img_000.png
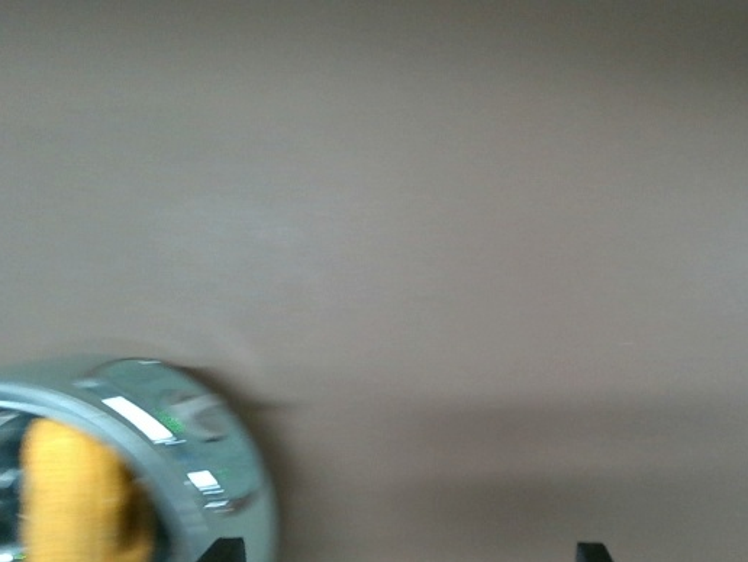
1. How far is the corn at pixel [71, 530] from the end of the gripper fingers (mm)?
About 291 mm.
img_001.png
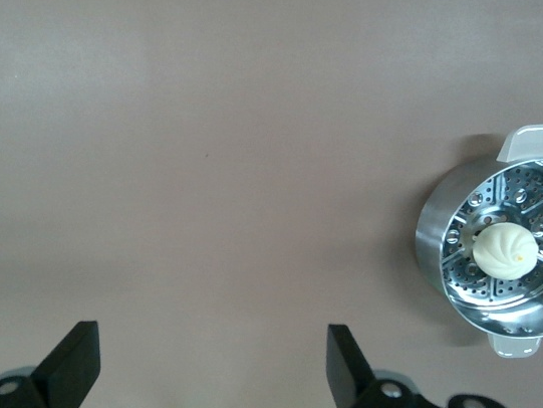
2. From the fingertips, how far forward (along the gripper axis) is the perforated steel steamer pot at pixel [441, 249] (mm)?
About 314 mm.
